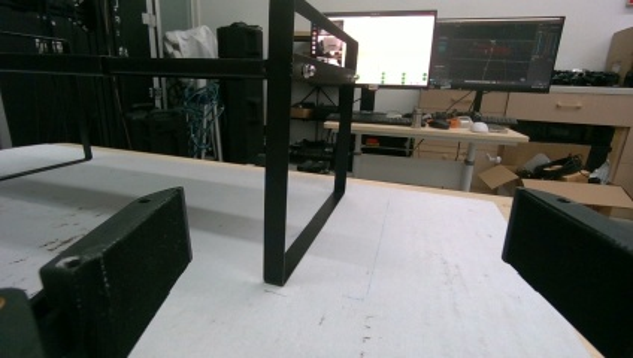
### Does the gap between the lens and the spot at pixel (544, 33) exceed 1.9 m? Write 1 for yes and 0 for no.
0

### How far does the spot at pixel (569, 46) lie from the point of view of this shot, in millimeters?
2338 mm

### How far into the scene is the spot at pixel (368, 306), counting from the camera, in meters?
0.213 m

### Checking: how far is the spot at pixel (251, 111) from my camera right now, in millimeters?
2495 mm

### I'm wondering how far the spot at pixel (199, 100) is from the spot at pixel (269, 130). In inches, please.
92.2 in

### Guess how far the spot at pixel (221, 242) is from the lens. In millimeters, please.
285 mm

